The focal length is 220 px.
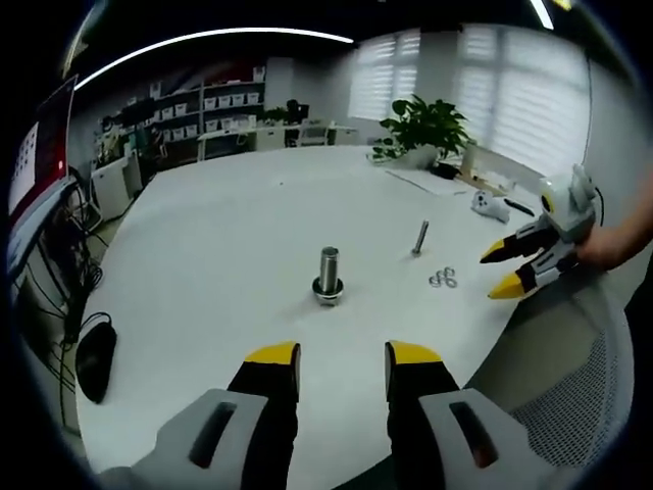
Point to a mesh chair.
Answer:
[571, 408]

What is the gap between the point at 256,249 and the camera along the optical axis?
320 millimetres

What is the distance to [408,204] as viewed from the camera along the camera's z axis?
51.9 cm

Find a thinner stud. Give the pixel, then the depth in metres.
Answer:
(420, 238), 0.323 metres

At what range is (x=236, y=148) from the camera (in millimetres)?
3870

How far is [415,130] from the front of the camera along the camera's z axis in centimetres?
82.2

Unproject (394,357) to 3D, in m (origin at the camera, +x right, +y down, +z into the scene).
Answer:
(0.024, 0.049, 0.085)

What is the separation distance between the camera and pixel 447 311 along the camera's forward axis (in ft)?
0.805

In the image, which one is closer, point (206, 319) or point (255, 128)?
point (206, 319)

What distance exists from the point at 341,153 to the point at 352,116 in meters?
3.205

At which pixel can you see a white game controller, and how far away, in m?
(491,205), 0.517 m

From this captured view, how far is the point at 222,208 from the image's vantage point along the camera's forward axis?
42.9cm

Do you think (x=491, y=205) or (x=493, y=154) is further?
(x=493, y=154)

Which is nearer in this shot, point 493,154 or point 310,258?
point 310,258

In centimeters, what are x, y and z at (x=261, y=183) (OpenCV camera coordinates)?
(-22.2, -18.6, 57.2)

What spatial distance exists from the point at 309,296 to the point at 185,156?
5239mm

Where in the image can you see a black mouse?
(94, 359)

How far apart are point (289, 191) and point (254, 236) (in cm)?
21.7

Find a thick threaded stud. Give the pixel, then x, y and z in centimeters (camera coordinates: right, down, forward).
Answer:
(328, 277), at (-1.2, 3.1, 22.9)

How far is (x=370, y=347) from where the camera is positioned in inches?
8.01

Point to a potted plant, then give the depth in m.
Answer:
[423, 123], 0.779 m

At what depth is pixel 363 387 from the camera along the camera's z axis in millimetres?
167

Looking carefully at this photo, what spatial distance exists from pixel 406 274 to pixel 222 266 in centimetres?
26.7
